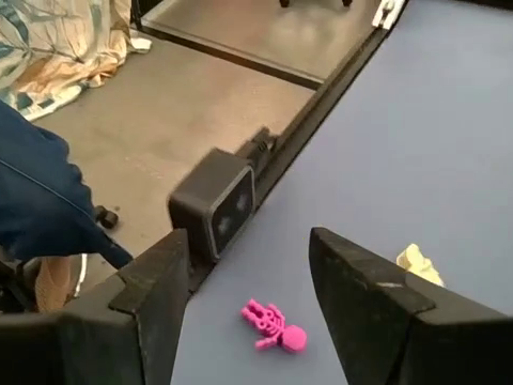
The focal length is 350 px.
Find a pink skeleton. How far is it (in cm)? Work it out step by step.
Pixel: (265, 319)
Edges: (243, 308), (293, 351)
Apparent size = sqrt((293 - 243)**2 + (351 - 308)**2) = 66 px
Real size ~ 3.2 cm
Depth = focal length * real size / apparent size = 350 * 3.2 / 66 = 17.0 cm
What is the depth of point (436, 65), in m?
0.33
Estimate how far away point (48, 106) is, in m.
1.64
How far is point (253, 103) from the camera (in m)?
1.61
